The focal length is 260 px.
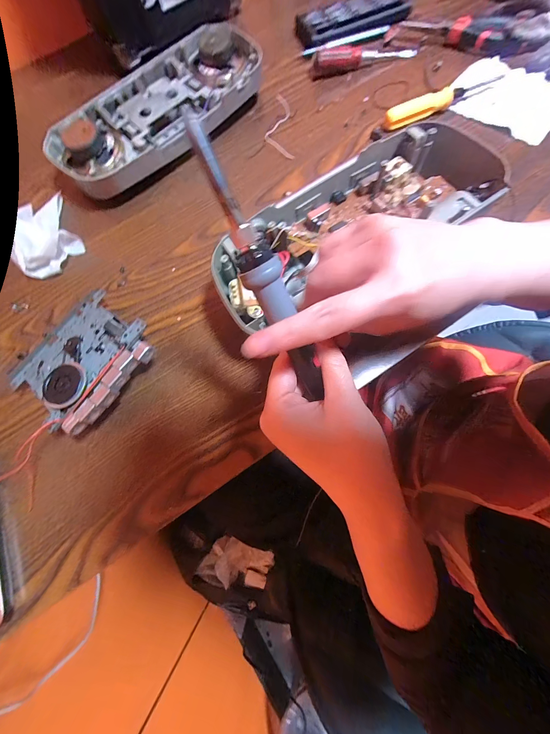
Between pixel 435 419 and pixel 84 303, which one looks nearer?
pixel 84 303

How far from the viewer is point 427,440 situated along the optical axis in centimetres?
36.2

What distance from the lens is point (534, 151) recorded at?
0.314 meters

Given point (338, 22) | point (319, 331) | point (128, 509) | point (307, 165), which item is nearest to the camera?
point (319, 331)

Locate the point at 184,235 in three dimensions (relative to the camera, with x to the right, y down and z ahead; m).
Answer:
(-0.107, -0.154, 0.311)

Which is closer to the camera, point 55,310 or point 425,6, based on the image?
point 55,310

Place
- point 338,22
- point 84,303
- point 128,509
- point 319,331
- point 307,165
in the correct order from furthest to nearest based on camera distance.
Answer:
point 338,22 > point 307,165 > point 84,303 > point 128,509 > point 319,331

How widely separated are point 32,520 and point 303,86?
0.594 meters

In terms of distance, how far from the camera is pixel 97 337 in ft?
0.839

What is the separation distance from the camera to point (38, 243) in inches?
11.79

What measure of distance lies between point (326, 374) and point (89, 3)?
558 millimetres

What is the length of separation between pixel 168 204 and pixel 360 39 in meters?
0.368

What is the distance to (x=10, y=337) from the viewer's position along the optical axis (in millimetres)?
282

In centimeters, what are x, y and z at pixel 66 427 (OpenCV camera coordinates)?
(-17.5, 5.1, 22.2)

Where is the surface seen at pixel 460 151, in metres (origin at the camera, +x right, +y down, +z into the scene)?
(0.187, -0.218, 0.268)

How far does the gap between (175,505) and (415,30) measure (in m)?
0.667

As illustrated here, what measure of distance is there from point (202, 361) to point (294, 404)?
144mm

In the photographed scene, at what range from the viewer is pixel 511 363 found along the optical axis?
41.5 centimetres

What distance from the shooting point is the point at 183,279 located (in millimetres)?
296

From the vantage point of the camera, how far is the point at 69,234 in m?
0.300

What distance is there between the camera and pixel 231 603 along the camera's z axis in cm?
67.2

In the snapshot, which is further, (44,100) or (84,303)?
(44,100)

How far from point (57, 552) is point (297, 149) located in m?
0.496
